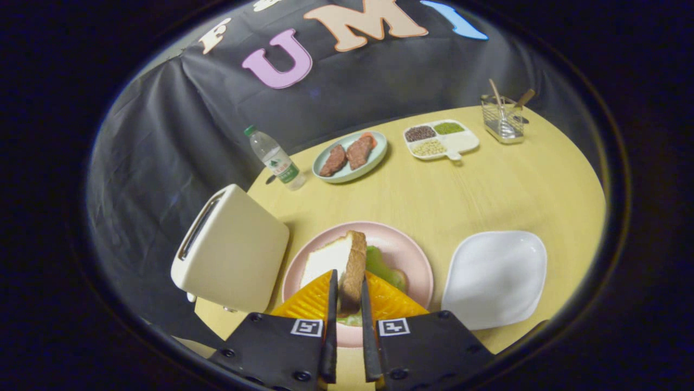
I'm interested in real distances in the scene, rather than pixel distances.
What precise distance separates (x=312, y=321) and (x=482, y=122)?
1.847 feet

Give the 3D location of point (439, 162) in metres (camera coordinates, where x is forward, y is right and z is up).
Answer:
(0.312, 0.174, 0.091)

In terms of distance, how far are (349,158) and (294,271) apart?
1.033 ft

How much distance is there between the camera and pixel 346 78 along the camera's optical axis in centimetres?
47.6

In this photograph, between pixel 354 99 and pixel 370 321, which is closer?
pixel 370 321

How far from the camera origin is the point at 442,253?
201 millimetres

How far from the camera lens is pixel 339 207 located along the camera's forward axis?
0.34m

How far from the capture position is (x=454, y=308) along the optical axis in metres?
0.14

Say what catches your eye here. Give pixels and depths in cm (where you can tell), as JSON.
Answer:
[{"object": "cream toaster", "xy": [230, 252], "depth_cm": 20.7}, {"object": "water bottle", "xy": [273, 159]}, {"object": "pink plate", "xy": [412, 255], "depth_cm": 20.2}, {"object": "round yellow table", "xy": [487, 184], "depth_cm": 23.3}, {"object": "wire cutlery holder", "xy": [504, 117]}, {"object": "leafy greens", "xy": [381, 266]}]

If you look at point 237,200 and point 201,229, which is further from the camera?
point 237,200

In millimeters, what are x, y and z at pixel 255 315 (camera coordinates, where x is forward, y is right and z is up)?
(62, -49, -66)

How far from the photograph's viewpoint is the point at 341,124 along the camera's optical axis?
0.65 metres

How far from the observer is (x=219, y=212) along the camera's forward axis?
0.21m

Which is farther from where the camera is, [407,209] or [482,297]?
[407,209]

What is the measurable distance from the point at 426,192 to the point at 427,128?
223 millimetres

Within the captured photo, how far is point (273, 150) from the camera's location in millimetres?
398

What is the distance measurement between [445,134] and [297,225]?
0.40 meters

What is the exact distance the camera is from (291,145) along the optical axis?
750 mm
